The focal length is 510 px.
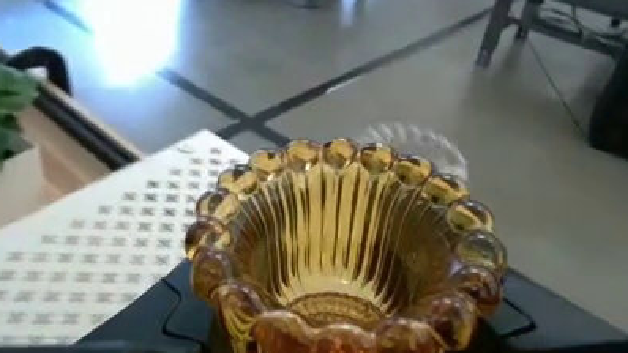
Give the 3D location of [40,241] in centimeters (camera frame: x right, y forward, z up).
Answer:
(-13.2, 23.9, -3.2)

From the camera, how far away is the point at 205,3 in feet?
10.26

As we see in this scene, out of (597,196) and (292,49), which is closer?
(597,196)

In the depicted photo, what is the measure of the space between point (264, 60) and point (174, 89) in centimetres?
54.5

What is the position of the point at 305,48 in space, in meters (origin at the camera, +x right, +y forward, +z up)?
(-0.053, 2.796, 0.709)

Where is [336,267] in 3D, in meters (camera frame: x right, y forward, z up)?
(0.004, 0.093, -0.016)

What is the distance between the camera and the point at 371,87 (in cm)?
252.2

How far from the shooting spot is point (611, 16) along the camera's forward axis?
2316mm

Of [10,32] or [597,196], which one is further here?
[10,32]

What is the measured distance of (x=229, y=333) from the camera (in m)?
0.07

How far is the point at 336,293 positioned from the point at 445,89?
103.44 inches

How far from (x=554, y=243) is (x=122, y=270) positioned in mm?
1816

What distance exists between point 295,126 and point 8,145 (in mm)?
1815

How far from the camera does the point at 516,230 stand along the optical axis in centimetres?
182.7

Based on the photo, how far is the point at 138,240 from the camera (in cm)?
25.1

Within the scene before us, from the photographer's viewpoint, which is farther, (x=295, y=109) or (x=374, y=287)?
(x=295, y=109)

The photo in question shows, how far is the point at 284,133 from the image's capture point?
211.2 centimetres

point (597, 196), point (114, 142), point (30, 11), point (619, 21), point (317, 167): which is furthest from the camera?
point (30, 11)

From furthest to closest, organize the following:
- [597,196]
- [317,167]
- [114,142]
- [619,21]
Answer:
[619,21] > [597,196] > [114,142] > [317,167]

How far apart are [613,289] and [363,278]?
1857 millimetres

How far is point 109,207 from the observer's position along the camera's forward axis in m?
0.27

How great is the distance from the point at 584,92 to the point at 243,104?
1.80 meters

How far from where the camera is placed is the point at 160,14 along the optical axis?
291.6 centimetres
